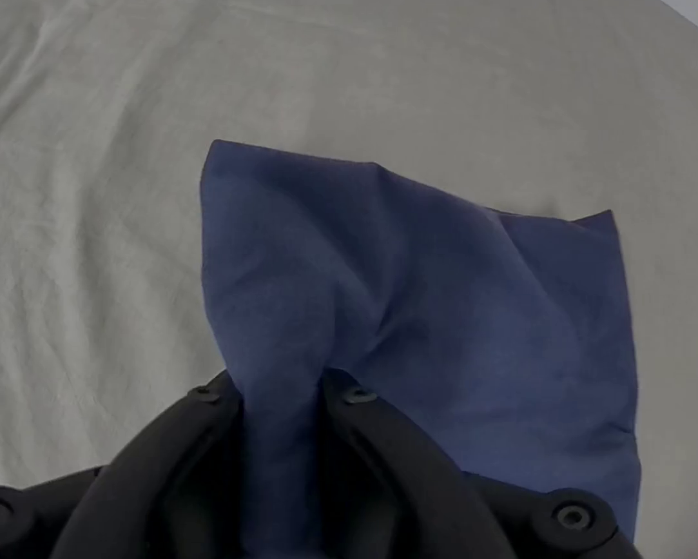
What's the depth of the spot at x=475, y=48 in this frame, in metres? That's 0.251m.
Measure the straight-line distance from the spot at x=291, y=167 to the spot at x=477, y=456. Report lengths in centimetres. I get 16.1cm.
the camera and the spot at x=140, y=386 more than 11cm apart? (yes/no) yes
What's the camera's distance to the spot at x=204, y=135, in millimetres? Depth: 192mm.
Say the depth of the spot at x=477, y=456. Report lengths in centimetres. Somewhere near 16.2cm.
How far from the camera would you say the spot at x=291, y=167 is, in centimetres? It's 14.3cm away.
